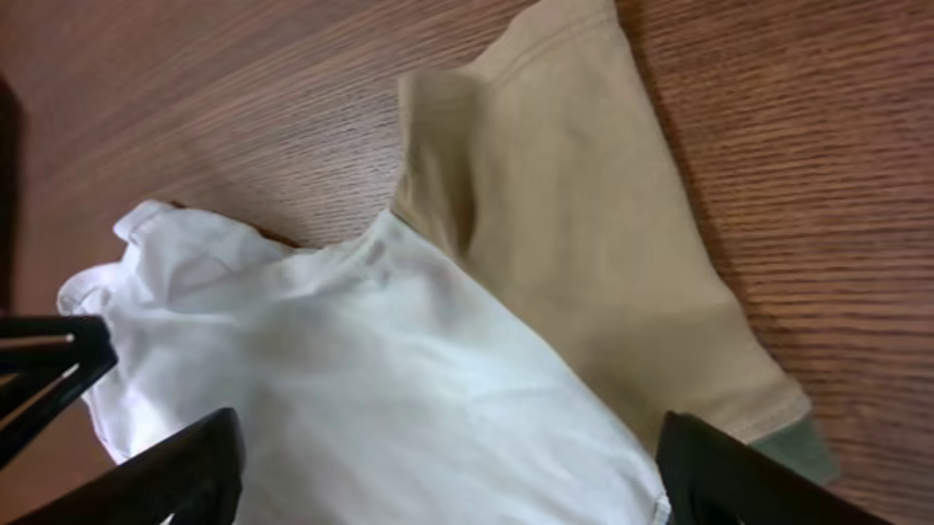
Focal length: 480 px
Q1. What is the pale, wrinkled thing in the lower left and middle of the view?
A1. It's a piece of white fabric, rumpled and partly folded.

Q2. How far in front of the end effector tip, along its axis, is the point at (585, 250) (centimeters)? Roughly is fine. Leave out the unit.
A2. 6

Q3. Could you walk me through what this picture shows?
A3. Pieces of fabric lie loosely on a brown wood-grain surface, a white one overlapping a tan one. A bit of grayish green shows at the lower right, beside the tan cloth. Dark gripper parts reach in from the left and bottom edges.

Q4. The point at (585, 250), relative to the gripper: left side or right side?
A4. right

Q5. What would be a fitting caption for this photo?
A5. A robot gripper's view of rumpled cloth on a wood-grain surface.

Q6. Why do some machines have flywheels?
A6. A flywheel stores rotational energy, which helps keep a machine's speed steady.

